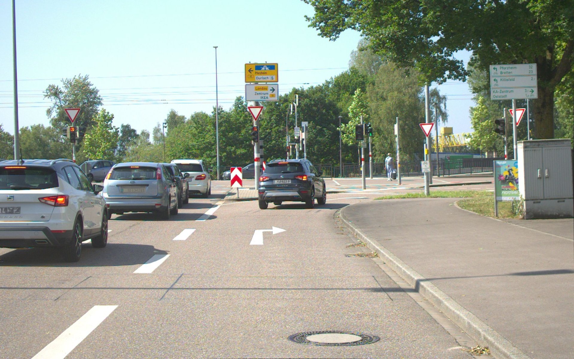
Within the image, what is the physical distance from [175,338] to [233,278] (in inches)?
173

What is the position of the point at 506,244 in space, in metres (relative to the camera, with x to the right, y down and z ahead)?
(3.52, 1.09, 16.29)

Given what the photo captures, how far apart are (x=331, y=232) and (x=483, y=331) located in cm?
1309

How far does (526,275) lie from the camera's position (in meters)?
12.2

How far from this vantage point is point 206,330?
364 inches

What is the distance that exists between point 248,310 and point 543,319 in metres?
3.04

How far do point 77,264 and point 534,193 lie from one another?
33.0 feet

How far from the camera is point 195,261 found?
15.6 m

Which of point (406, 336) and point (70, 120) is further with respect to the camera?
point (70, 120)

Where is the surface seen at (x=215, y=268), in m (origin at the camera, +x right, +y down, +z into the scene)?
(-0.99, 1.31, 14.59)

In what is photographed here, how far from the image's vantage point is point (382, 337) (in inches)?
352

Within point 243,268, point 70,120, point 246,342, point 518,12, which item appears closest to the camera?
point 246,342

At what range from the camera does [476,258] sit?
14.6 m

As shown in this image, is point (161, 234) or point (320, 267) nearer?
point (320, 267)

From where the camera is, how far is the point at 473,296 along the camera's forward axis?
35.0 ft

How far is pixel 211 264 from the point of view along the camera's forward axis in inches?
592

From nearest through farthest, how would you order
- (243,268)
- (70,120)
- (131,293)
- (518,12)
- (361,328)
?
(361,328)
(131,293)
(243,268)
(518,12)
(70,120)

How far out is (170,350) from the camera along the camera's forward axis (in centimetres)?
838

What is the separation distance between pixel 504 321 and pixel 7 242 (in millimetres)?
8067

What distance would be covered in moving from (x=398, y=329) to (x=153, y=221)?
16.7 metres

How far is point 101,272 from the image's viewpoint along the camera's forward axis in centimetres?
1416

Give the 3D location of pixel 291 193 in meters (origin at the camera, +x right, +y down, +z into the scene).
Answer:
(0.19, 0.52, 31.06)
